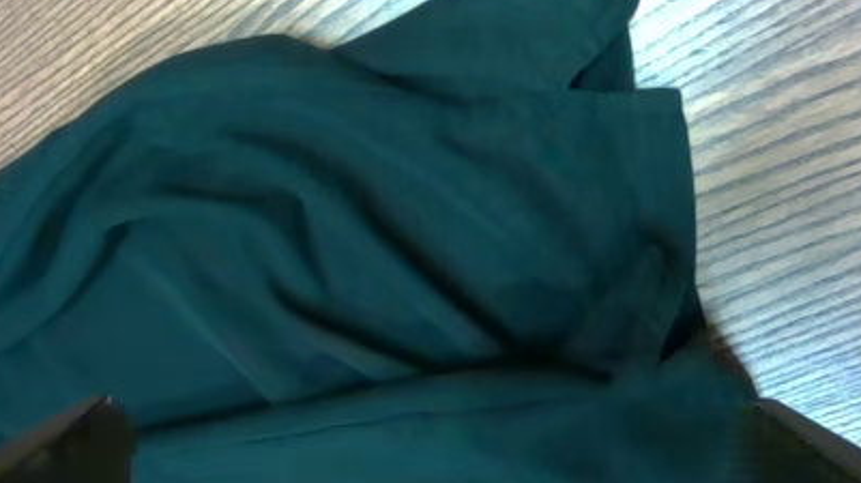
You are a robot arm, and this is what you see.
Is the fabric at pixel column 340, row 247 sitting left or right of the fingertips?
left
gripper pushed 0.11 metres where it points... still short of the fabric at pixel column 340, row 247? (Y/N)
Y
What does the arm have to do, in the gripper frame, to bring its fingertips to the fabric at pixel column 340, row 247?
left: 0.039 metres, then down: 0.081 metres, then forward: 0.191 metres
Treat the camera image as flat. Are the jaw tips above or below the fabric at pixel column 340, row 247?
below
